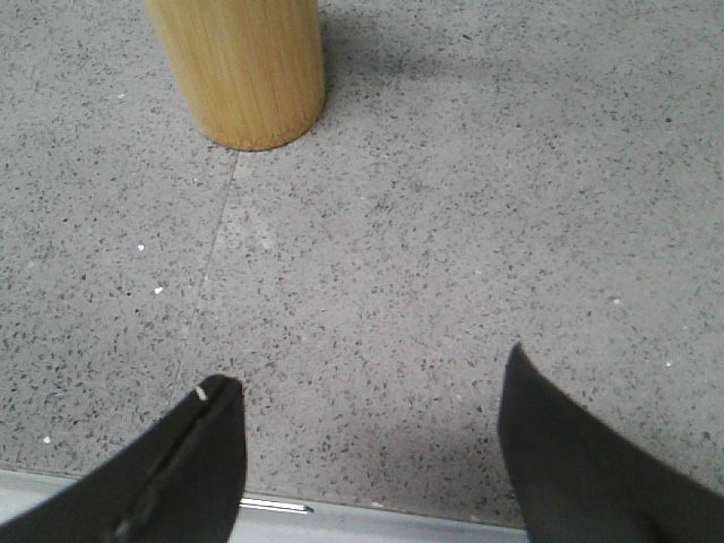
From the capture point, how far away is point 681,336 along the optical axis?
0.256 meters

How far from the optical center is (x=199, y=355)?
0.850 ft

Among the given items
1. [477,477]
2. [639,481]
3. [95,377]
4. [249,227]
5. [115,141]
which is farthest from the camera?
[115,141]

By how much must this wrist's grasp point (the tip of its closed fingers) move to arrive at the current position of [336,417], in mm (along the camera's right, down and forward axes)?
(-13, 38, 128)

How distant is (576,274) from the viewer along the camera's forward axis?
27.2 cm

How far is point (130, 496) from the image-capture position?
72 mm

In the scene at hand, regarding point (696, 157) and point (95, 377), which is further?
point (696, 157)

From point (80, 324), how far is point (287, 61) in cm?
16.2

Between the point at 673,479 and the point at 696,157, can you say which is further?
the point at 696,157

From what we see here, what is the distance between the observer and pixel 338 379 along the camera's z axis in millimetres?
252

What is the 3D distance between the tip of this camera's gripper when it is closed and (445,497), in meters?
0.134

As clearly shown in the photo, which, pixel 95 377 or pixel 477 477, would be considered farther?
pixel 95 377

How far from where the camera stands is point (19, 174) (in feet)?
1.016

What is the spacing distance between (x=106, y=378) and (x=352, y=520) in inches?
4.99

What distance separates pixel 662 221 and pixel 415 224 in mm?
124

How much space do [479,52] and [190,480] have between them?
31.8 centimetres

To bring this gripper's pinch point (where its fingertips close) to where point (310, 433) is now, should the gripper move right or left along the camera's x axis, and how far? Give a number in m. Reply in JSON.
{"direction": "left", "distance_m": 0.024}

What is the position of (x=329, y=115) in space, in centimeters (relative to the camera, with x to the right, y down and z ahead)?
(-1.7, -8.3, 32.3)

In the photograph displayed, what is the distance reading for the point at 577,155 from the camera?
305mm

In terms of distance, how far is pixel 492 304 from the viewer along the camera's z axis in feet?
0.873

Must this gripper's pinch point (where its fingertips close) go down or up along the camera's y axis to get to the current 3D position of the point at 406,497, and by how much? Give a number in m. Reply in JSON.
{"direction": "down", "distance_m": 0.066}

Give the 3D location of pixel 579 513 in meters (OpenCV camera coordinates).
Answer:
(0.031, 0.036, 0.079)

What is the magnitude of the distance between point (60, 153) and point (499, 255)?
0.247 metres

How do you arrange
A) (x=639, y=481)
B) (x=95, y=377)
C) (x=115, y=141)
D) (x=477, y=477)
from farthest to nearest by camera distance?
(x=115, y=141) > (x=95, y=377) > (x=477, y=477) > (x=639, y=481)

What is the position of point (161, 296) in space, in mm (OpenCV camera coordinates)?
(-96, 19, 273)

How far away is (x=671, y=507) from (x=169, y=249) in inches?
10.20

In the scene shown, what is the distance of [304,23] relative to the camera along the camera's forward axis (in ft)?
0.882
